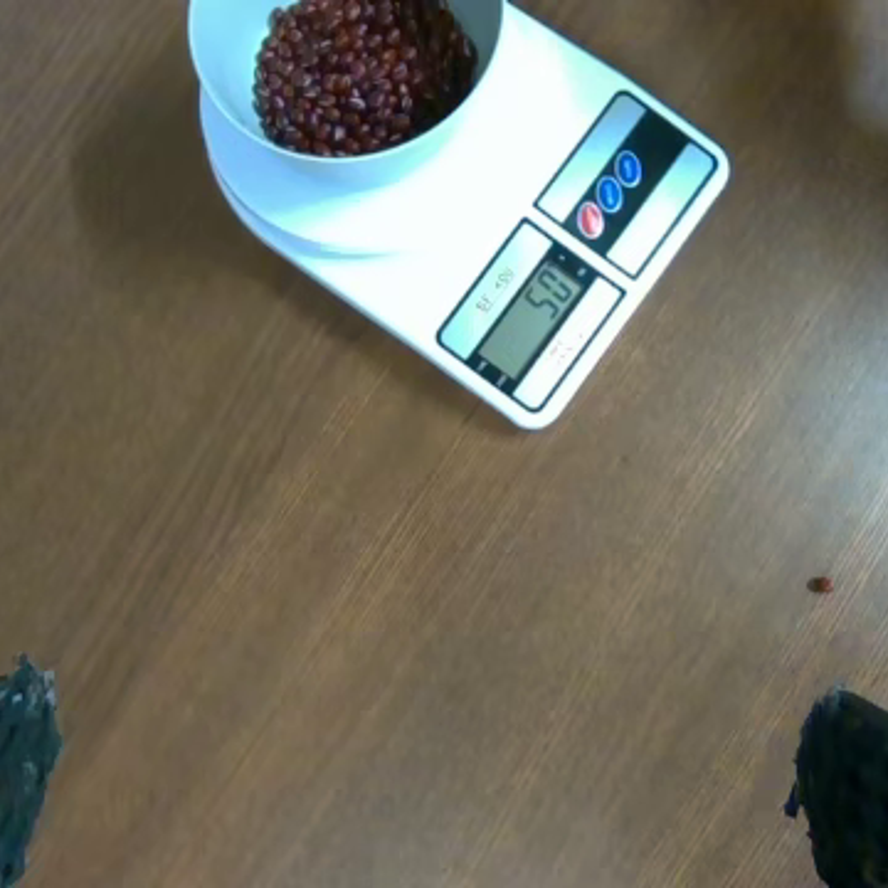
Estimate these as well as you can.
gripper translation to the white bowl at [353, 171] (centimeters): 3.3 left / 3.2 up / 24.6 forward
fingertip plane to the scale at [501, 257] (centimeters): 27.6
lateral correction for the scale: right
